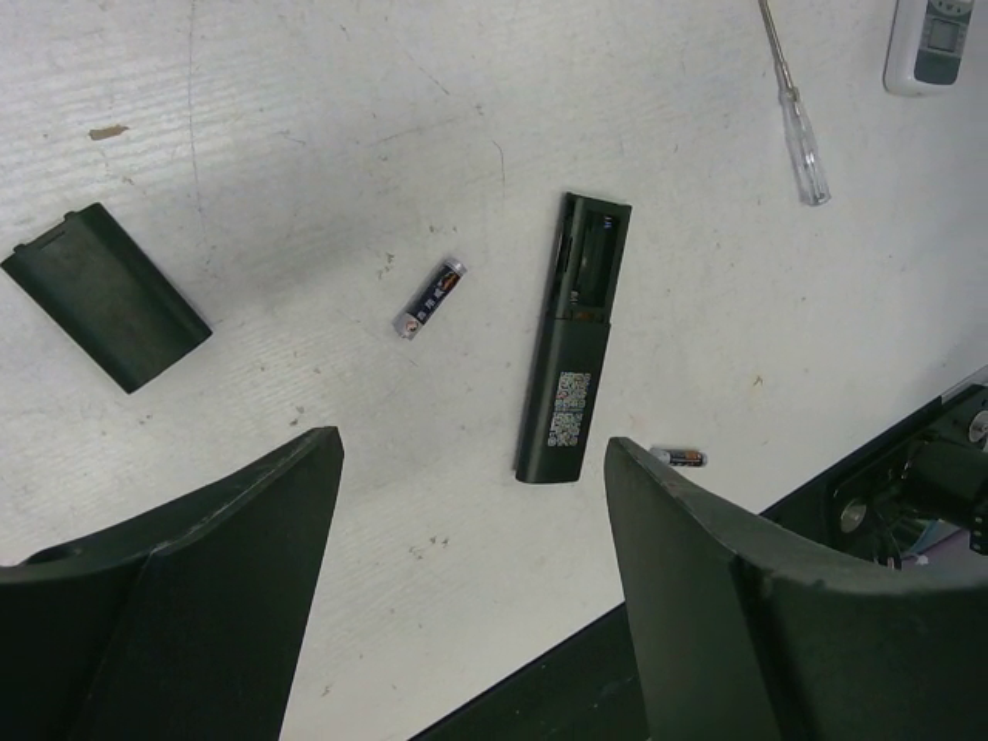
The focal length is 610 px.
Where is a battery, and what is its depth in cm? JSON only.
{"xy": [420, 309], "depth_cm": 27.6}
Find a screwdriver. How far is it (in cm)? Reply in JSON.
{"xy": [800, 139], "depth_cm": 35.8}
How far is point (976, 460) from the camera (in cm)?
45.1
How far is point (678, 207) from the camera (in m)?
0.333
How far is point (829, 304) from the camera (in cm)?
41.0
